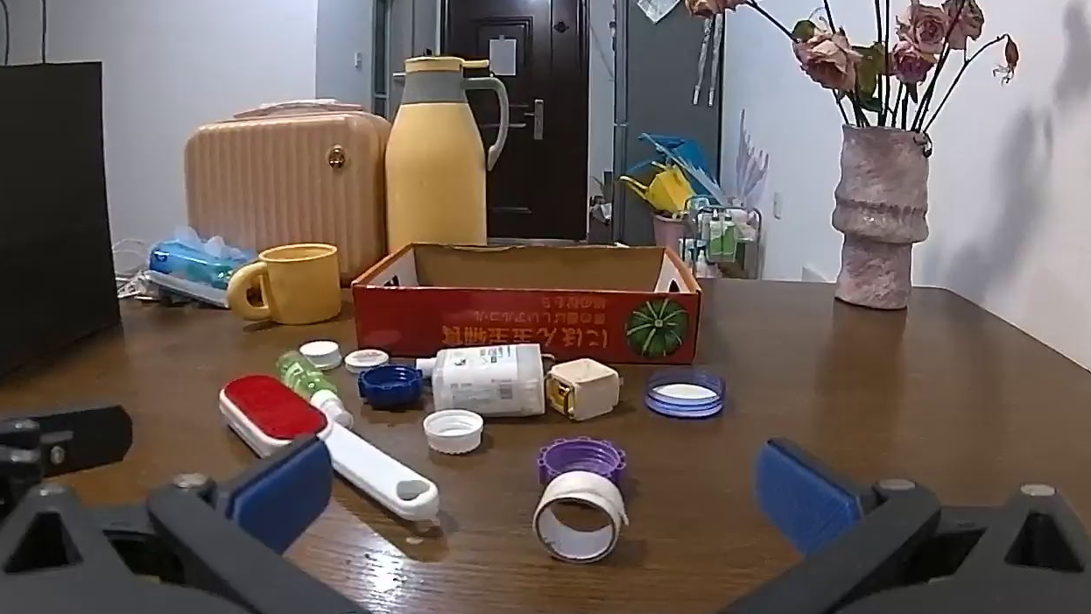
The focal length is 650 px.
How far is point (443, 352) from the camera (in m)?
0.523
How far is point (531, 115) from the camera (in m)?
5.040
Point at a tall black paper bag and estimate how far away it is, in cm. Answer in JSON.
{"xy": [1, 148], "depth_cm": 49.0}
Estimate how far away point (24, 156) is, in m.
0.526
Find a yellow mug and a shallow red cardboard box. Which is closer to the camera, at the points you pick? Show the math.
Yellow mug: at (298, 278), depth ≈ 70.9 cm
Shallow red cardboard box: at (604, 303), depth ≈ 60.0 cm
Compare the depths: 60.0 < 70.9
Closer: shallow red cardboard box
